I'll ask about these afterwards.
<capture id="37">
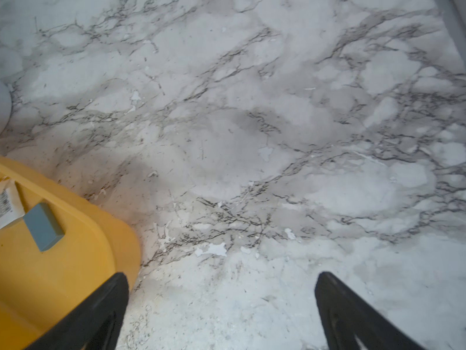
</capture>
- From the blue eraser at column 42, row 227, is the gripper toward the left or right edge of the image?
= right
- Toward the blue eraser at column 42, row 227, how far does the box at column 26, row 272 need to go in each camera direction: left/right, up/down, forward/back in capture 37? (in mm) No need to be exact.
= right 22, up 48 and back 5
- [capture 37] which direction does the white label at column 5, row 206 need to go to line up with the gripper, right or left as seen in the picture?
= right
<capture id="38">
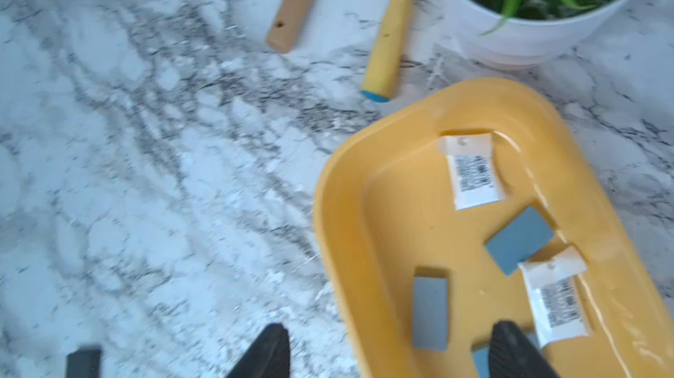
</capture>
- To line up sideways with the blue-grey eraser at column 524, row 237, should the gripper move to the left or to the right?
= right
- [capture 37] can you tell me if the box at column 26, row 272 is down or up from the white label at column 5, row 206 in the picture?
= down
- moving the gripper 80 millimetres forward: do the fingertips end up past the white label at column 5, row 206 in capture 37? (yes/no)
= no
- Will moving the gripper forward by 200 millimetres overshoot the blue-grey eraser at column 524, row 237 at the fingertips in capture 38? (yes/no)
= yes
